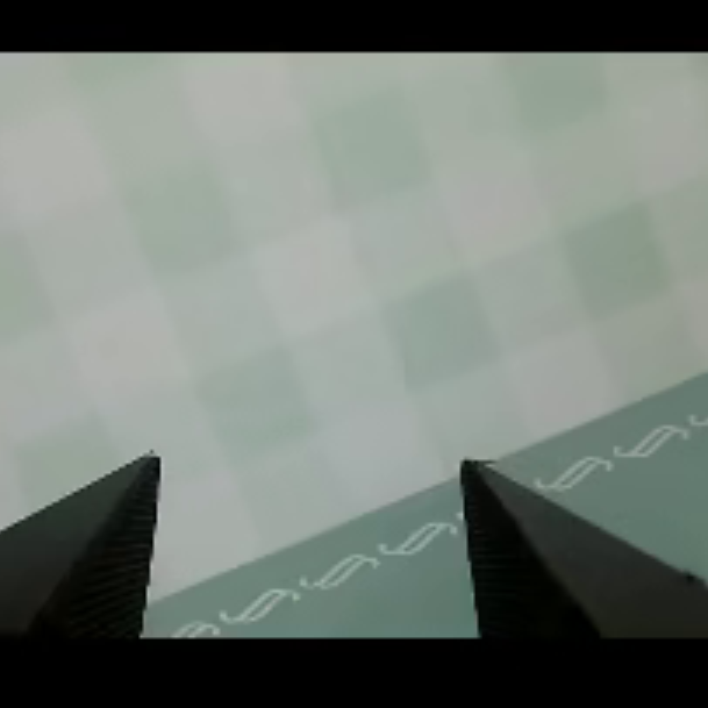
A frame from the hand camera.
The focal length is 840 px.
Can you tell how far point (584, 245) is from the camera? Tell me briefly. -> Point (584, 245) is at a depth of 13.6 inches.
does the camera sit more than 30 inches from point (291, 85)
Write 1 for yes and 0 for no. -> 0
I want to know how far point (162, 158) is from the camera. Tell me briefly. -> The camera sees point (162, 158) at a depth of 12.7 inches.
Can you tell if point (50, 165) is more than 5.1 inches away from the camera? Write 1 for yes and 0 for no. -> 1
